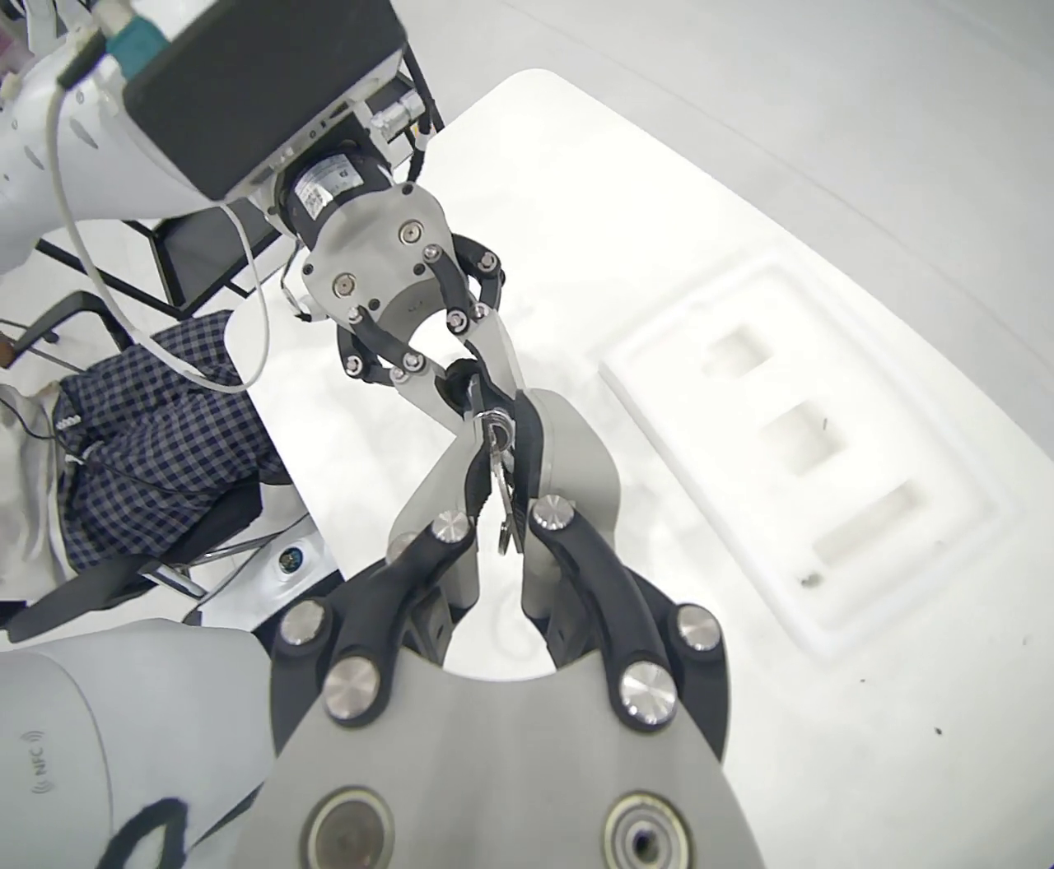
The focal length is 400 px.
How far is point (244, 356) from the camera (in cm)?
52.6
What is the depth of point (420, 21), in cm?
156.5
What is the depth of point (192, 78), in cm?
8.5
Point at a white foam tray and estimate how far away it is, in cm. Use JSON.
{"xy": [836, 480], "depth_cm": 31.9}
